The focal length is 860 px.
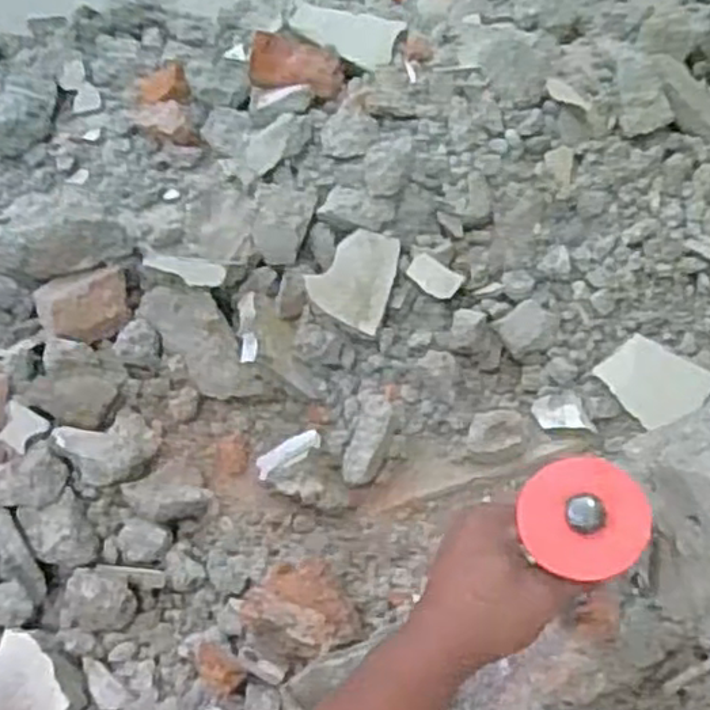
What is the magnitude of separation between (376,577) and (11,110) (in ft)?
2.641

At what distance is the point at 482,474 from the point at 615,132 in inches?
15.49

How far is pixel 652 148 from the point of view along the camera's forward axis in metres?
0.917

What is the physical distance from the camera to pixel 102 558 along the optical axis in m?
0.801

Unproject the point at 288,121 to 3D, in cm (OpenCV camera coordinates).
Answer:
(-6.8, -24.3, 94.0)

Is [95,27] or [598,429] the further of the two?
[95,27]

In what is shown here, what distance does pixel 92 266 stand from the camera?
3.033 feet

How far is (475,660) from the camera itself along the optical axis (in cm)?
46.2

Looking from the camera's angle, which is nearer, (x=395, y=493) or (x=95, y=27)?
(x=395, y=493)

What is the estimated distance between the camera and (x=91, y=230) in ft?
2.952

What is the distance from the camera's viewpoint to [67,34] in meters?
1.298

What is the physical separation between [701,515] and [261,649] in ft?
1.164

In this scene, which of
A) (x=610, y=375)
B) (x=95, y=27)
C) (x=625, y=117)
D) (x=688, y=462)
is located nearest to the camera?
(x=688, y=462)

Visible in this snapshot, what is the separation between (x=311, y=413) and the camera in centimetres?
88.5

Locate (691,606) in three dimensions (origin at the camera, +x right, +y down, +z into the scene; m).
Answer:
(0.249, 0.186, 0.609)

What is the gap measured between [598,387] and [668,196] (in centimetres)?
22.3

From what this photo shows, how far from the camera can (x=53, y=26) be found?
4.279 ft

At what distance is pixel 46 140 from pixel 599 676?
952 mm

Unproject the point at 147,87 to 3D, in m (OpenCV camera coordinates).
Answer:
(-0.277, -0.358, 1.234)

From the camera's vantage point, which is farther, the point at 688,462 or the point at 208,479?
the point at 208,479

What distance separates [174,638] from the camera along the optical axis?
0.761 meters

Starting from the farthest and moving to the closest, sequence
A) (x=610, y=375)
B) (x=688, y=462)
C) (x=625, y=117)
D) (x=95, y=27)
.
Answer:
(x=95, y=27) → (x=625, y=117) → (x=610, y=375) → (x=688, y=462)

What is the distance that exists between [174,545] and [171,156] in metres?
0.566
